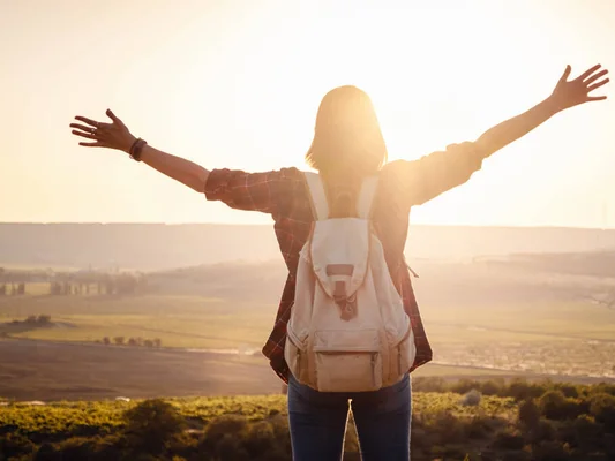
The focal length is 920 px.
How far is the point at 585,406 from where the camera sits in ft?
57.5

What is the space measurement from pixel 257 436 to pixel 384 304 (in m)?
12.4

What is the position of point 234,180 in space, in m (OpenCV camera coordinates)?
(-0.29, -0.20, 3.64)

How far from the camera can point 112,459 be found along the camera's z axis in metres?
14.5

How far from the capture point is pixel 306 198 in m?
3.51

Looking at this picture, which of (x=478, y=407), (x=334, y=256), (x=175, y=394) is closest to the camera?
(x=334, y=256)

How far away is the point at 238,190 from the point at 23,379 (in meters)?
72.7

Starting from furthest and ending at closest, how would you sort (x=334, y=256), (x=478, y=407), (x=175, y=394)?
(x=175, y=394)
(x=478, y=407)
(x=334, y=256)

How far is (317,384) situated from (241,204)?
0.82m

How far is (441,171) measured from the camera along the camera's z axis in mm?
3541

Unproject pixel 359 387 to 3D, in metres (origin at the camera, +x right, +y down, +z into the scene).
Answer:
(0.18, 0.56, 3.26)

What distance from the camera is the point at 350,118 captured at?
3.52 meters

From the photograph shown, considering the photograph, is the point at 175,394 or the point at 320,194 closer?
the point at 320,194

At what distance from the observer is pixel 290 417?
3512mm

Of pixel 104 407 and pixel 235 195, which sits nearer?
pixel 235 195

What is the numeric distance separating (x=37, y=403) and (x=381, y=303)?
823 inches

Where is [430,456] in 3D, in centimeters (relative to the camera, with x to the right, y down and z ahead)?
(198, 364, 1477)

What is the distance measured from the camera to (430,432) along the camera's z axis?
52.0 ft

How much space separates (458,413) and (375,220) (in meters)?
15.0

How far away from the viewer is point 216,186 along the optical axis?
3651 mm

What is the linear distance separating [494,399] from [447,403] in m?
1.22

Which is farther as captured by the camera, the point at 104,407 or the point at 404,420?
the point at 104,407

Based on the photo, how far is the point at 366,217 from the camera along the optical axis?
133 inches
